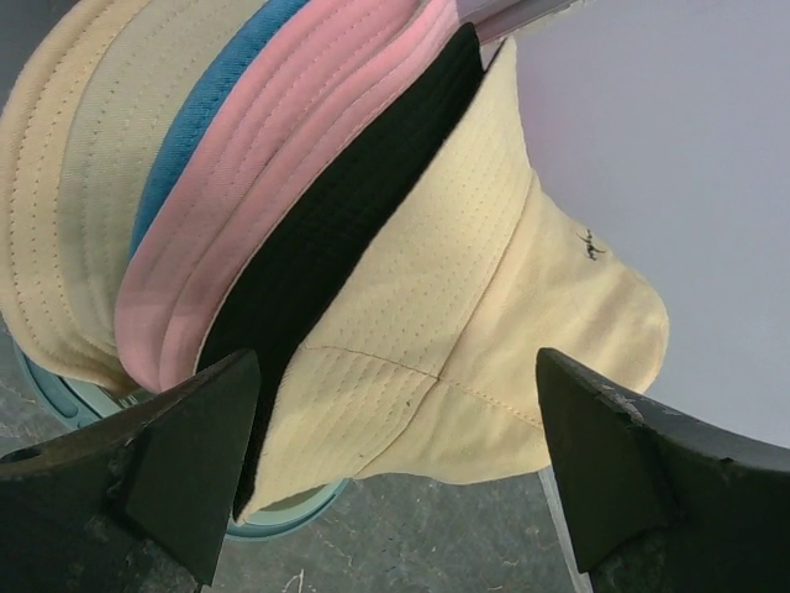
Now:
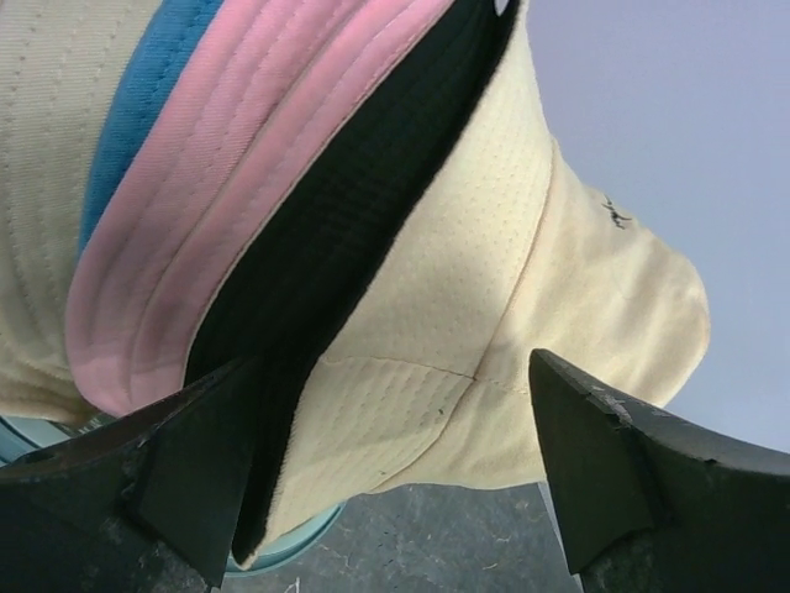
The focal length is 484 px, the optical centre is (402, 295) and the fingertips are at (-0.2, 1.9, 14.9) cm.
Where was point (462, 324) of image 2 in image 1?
[427, 330]
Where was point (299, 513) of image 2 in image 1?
[289, 482]
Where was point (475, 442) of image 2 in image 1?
[440, 435]
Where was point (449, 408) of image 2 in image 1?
[416, 402]
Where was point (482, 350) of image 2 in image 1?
[445, 354]
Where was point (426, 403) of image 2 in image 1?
[394, 395]
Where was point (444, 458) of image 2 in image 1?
[414, 448]
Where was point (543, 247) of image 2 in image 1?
[508, 271]
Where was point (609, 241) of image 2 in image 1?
[575, 270]
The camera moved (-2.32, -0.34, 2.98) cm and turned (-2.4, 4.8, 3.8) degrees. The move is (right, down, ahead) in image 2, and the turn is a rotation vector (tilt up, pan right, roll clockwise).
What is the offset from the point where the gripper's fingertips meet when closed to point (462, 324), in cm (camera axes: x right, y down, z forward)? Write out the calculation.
In image 1: (427, 330)
Lens distortion: small
With the camera's turn undone = (427, 330) rotated by (2.4, -4.8, -3.8) degrees = (388, 309)
Parallax in x = 388 - 462 = -74 px
Pixels from centre = 388 - 402 = -14 px
Depth = (focal length * move right - pixels from centre * move ahead) / parallax = (484 * (-2.32) - (-14) * 2.98) / (-74) = (-1122.88 - (-41.72)) / (-74) = -1081.16 / (-74) = 14.6 cm
Right of the camera = (x - centre x) * depth / focal length = (462 - 402) * 14.6 / 484 = 1.8 cm
Down from the camera = (y - centre y) * depth / focal length = (324 - 295) * 14.6 / 484 = 0.9 cm
Offset = (right, down, depth) - fingertips = (1.8, 0.9, 14.6) - (-0.2, 1.9, 14.9) = (2.0, -1.0, -0.3) cm
Between the fingers? maybe
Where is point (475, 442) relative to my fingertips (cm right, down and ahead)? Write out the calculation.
In image 1: (440, 435)
Lens distortion: small
With the camera's turn undone = (440, 435) rotated by (2.4, -4.8, -3.8) degrees = (408, 411)
Parallax in x = 408 - 475 = -67 px
Pixels from centre = 408 - 402 = 6 px
Depth = (focal length * move right - pixels from centre * move ahead) / parallax = (484 * (-2.32) - 6 * 2.98) / (-67) = (-1122.88 - 17.88) / (-67) = -1140.76 / (-67) = 17.0 cm
Right of the camera = (x - centre x) * depth / focal length = (475 - 402) * 17.0 / 484 = 2.6 cm
Down from the camera = (y - centre y) * depth / focal length = (442 - 295) * 17.0 / 484 = 5.2 cm
Offset = (right, down, depth) - fingertips = (2.6, 5.2, 17.0) - (-0.2, 1.9, 14.9) = (2.8, 3.3, 2.1) cm
Between the fingers? no
